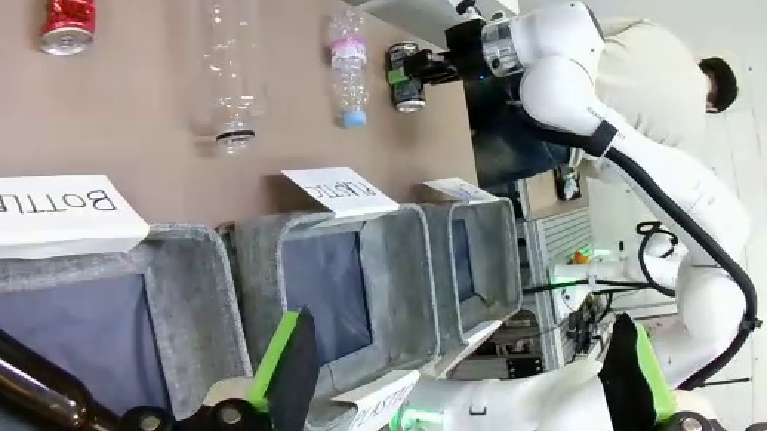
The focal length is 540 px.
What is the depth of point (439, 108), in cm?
102.8
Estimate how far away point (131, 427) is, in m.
0.092
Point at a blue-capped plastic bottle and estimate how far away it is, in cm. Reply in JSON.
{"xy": [345, 28], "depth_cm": 76.1}
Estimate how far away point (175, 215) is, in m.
0.493
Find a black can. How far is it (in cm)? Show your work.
Position in the image: (409, 95)
Opposite edges: (399, 42), (409, 111)
Span in the image = sqrt((409 - 399)^2 + (111 - 42)^2) = 70 px
Physical span ≈ 11.8 cm
Depth = focal length * physical span / span in the image = 540 * 11.8 / 70 = 91.0 cm
